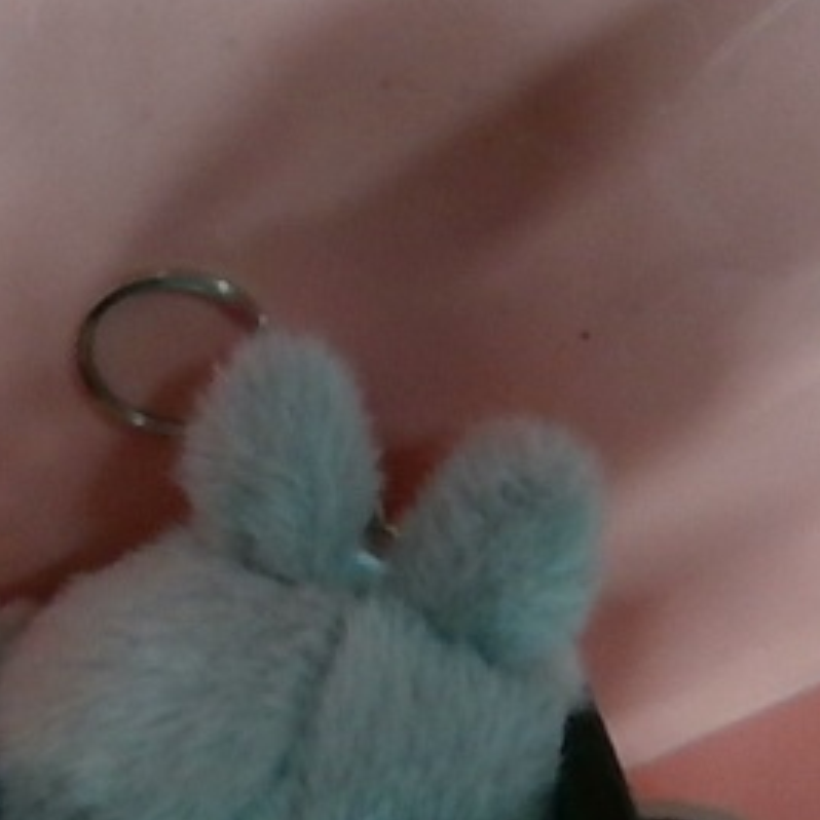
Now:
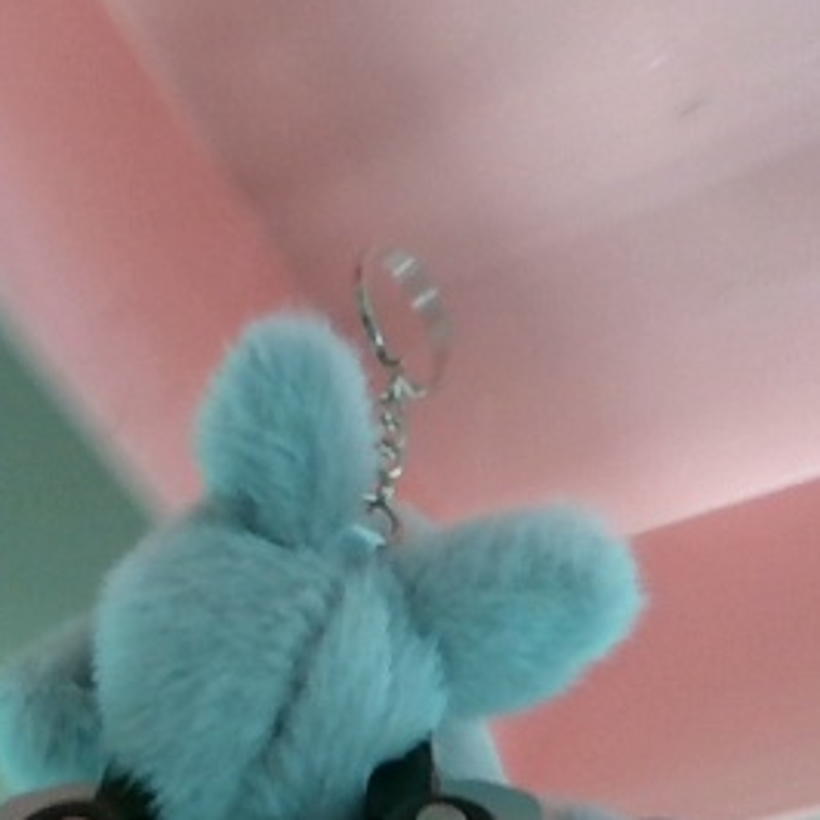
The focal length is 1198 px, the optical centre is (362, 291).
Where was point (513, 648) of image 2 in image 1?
moved
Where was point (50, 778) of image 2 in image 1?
moved
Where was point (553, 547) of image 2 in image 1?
moved
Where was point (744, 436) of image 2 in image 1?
[687, 638]
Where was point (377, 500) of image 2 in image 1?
moved
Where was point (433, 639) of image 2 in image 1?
moved
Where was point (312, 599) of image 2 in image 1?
moved
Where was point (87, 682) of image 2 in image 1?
moved
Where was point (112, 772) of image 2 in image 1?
on the gripper
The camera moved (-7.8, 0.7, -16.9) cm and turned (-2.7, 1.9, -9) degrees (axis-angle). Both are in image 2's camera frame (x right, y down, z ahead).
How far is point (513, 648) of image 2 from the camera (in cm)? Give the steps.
Match in image 1: it moved, so can't triangulate
Estimated depth ≈ 14.2 cm
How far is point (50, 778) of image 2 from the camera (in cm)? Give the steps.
Match in image 1: it moved, so can't triangulate
Estimated depth ≈ 14.4 cm
